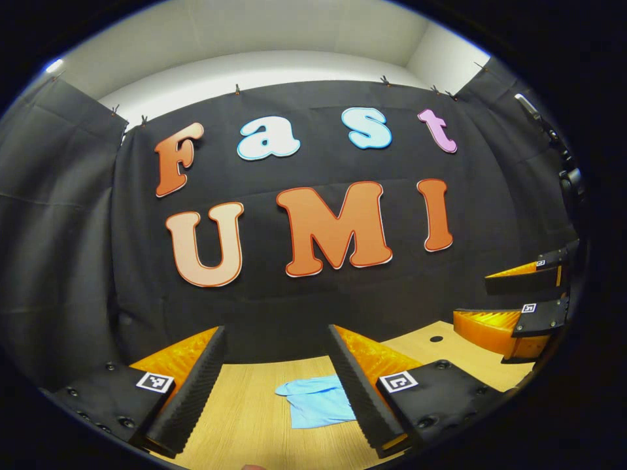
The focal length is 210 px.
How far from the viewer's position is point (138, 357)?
480mm

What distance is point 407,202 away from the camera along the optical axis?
746 mm

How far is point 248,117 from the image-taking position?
73.5cm

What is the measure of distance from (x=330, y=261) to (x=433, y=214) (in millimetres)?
478

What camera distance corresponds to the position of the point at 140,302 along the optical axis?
58.6 cm

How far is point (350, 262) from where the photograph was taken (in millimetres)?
715

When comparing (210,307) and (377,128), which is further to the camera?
(377,128)

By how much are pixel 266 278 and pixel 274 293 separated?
2.60 inches

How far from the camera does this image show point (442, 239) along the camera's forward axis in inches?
29.44

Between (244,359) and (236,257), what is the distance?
47.3 centimetres

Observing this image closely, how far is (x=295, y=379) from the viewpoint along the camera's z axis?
1.702ft

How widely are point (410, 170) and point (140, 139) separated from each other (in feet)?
4.291

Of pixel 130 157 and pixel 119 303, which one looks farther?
pixel 130 157

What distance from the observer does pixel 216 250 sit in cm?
68.0

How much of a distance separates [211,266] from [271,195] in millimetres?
360

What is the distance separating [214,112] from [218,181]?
42.9 centimetres

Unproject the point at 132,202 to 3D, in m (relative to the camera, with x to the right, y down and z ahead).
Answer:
(-0.788, -0.177, 0.658)

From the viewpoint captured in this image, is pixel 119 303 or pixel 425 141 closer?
pixel 119 303

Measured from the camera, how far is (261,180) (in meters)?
0.714

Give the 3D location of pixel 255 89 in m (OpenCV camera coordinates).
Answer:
(-0.230, -0.794, 0.745)

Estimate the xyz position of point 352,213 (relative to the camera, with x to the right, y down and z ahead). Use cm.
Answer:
(13.7, -8.5, 72.2)
